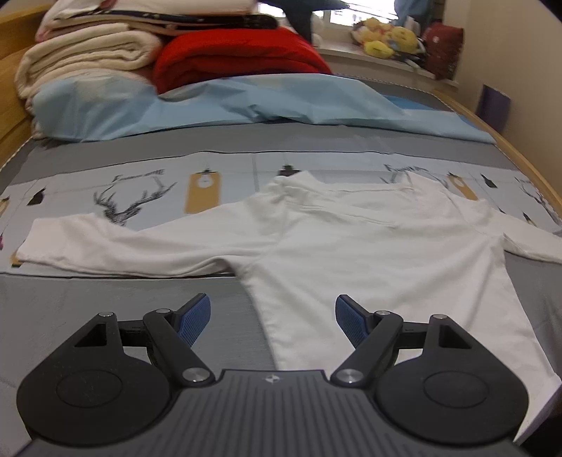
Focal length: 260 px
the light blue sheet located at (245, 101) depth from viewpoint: 65.5 cm
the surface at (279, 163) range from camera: 53.4 cm
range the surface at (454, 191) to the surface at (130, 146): 82.2 cm
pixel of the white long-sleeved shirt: (368, 246)
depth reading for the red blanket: 61.7 cm
